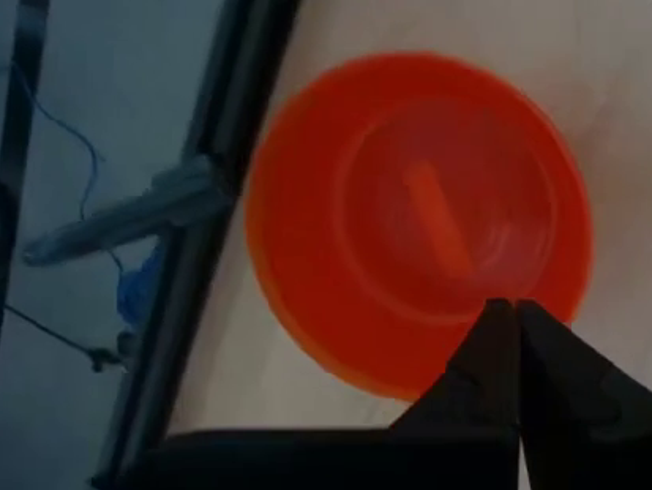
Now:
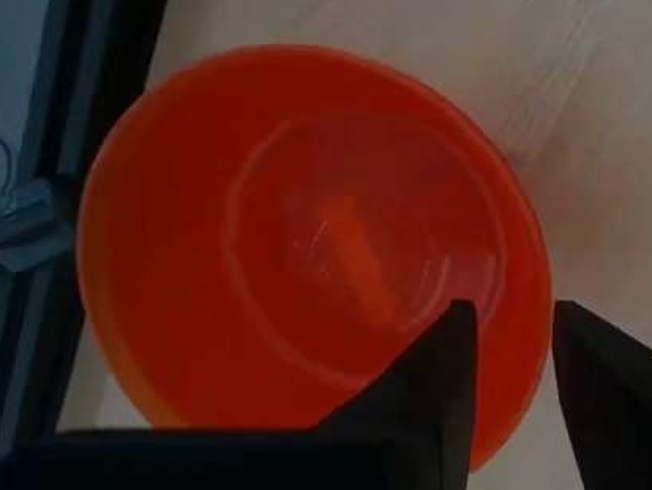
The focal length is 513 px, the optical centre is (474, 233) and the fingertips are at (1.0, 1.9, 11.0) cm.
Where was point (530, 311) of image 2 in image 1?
[577, 264]
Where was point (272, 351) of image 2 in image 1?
[372, 289]
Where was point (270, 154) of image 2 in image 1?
[379, 134]
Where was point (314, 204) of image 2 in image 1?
[406, 176]
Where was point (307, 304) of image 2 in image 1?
[398, 254]
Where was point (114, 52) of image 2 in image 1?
[260, 55]
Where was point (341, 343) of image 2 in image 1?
[425, 286]
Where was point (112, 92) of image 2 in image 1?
[255, 87]
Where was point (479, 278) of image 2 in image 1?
[533, 242]
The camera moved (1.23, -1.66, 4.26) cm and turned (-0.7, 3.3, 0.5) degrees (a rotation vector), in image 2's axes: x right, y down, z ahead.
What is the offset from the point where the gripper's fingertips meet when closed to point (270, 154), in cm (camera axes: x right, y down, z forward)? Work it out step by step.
Match in image 1: (379, 134)
Lens distortion: small
Corrected for the turn = (379, 134) rotated by (0.7, -3.3, -0.5) degrees = (347, 127)
Parallax in x = 347 - 270 = 77 px
Pixels from centre = 347 - 474 = -127 px
Depth = (focal length * move right - pixels from centre * move ahead) / parallax = (513 * 1.23 - (-127) * 4.26) / 77 = (630.99 - (-541.02)) / 77 = 1172.01 / 77 = 15.2 cm
Right of the camera = (x - centre x) * depth / focal length = (270 - 474) * 15.2 / 513 = -6.0 cm
Down from the camera = (y - centre y) * depth / focal length = (154 - 233) * 15.2 / 513 = -2.3 cm
Offset = (right, down, depth) - fingertips = (-6.0, -2.3, 15.2) - (1.0, 1.9, 11.0) = (-7.0, -4.2, 4.2) cm
Would closing now pinch that exact spot? no
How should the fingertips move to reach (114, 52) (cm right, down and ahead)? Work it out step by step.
Match in image 1: (260, 55)
Lens distortion: small
Corrected for the turn = (260, 55) rotated by (0.7, -3.3, -0.5) degrees = (222, 45)
Parallax in x = 222 - 114 = 108 px
Pixels from centre = 222 - 474 = -252 px
Depth = (focal length * move right - pixels from centre * move ahead) / parallax = (513 * 1.23 - (-252) * 4.26) / 108 = (630.99 - (-1073.52)) / 108 = 1704.51 / 108 = 15.8 cm
Right of the camera: about -11.3 cm
Down from the camera: about -5.6 cm
Offset = (right, down, depth) - fingertips = (-11.3, -5.6, 15.8) - (1.0, 1.9, 11.0) = (-12.3, -7.5, 4.8) cm
Would closing now pinch that exact spot? no
